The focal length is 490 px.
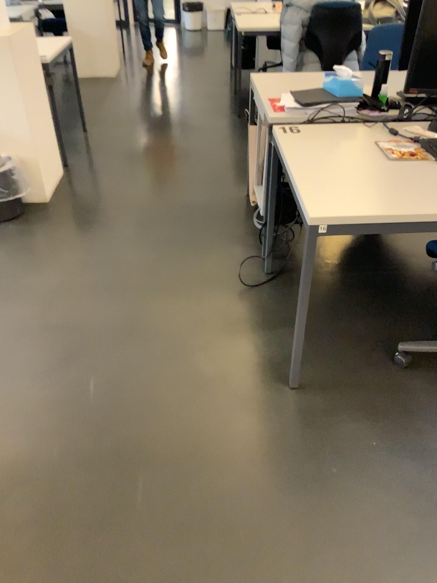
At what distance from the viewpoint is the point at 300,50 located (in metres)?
3.94

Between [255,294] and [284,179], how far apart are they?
736mm

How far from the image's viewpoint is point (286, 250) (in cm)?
255

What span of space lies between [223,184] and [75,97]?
1.68 m

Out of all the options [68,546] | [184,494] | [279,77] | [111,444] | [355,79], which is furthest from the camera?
[279,77]

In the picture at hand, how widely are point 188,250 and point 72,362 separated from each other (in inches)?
37.2

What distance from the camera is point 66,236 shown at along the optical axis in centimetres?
276

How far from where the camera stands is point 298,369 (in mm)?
1854

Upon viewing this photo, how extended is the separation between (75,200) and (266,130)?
1.35m

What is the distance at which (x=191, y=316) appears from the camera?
2.19m

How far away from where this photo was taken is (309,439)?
5.41 feet

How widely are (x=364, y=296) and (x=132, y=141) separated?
2.53 metres

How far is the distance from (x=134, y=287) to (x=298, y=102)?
1.16 meters

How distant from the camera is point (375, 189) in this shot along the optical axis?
1.55m

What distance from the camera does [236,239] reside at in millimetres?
2740

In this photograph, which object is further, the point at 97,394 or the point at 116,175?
the point at 116,175

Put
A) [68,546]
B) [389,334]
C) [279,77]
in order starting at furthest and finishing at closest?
[279,77] → [389,334] → [68,546]

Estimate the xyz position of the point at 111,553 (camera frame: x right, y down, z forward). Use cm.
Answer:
(-29, 74, 135)

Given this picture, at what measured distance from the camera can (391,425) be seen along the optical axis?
169cm

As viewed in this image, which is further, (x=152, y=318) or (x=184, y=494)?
(x=152, y=318)

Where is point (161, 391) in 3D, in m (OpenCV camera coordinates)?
(-0.21, 0.40, 1.83)

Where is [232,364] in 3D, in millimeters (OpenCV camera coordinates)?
(58, 315, 1944)

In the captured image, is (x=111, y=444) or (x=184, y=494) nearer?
(x=184, y=494)
